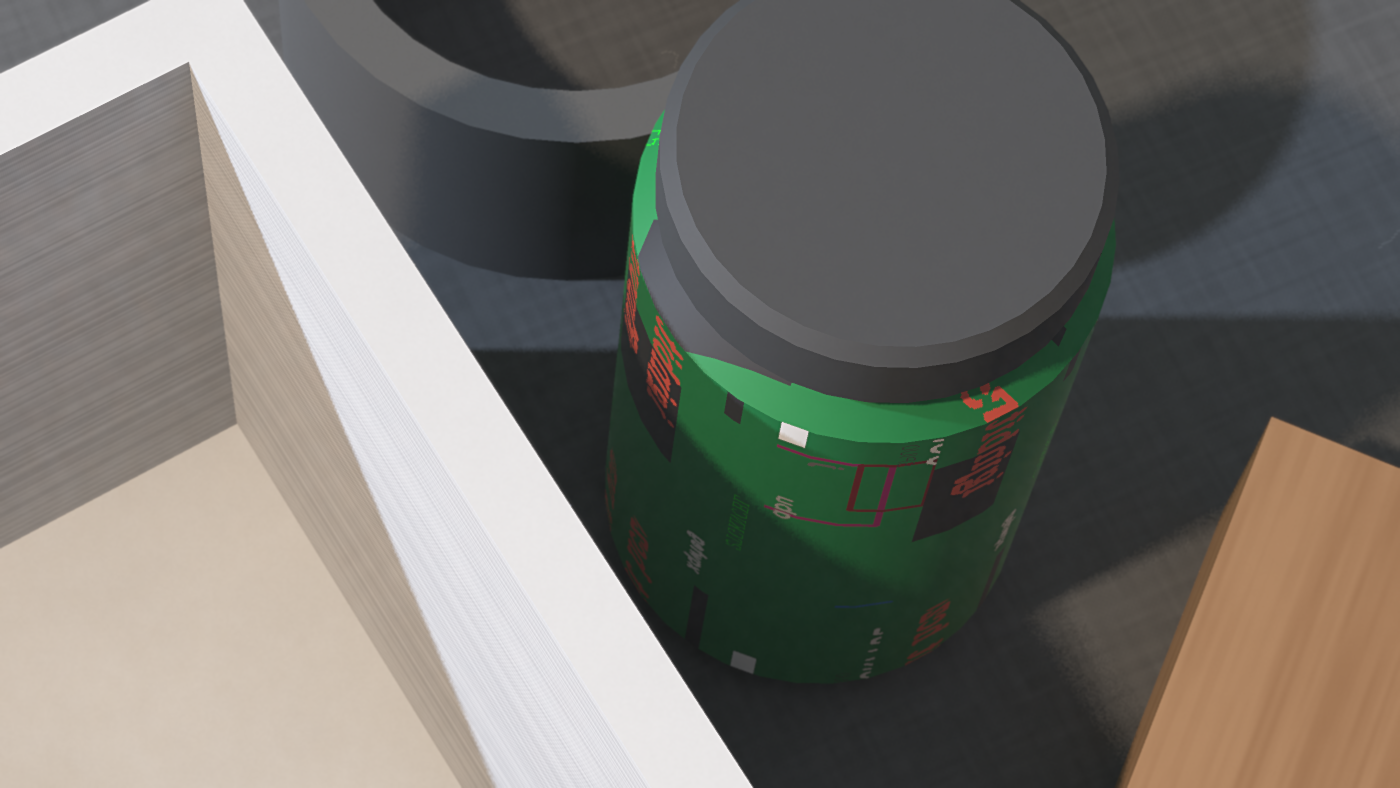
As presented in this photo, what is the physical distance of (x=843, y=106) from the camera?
18.49 inches

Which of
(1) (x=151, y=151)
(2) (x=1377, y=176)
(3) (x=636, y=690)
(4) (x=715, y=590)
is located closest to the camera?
(3) (x=636, y=690)

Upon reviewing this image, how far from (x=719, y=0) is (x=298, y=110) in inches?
6.34

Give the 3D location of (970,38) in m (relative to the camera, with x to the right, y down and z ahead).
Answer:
(0.035, -0.046, 0.475)

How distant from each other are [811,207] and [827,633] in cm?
9.6

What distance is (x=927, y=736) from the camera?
56.3cm

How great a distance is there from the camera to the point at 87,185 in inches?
18.87

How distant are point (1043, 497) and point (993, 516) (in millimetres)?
64

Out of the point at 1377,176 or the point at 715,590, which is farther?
the point at 1377,176

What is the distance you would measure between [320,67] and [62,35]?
60mm

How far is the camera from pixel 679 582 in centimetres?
54.3

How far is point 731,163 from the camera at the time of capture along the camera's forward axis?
18.32 inches

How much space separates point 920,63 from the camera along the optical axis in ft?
1.55

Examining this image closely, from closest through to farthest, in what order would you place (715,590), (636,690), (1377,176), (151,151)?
(636,690), (151,151), (715,590), (1377,176)

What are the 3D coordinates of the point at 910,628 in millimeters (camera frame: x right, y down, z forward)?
(31, 35, 544)

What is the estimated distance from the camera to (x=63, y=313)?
50.7 cm

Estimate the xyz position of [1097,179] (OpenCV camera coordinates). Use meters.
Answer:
(0.051, -0.028, 0.468)

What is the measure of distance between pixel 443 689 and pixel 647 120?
9.2 cm

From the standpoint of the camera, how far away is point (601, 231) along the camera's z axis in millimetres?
575

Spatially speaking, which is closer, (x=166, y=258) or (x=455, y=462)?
(x=455, y=462)

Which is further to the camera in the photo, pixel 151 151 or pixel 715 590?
pixel 715 590

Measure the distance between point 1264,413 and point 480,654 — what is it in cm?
16.1

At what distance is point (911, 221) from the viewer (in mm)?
464
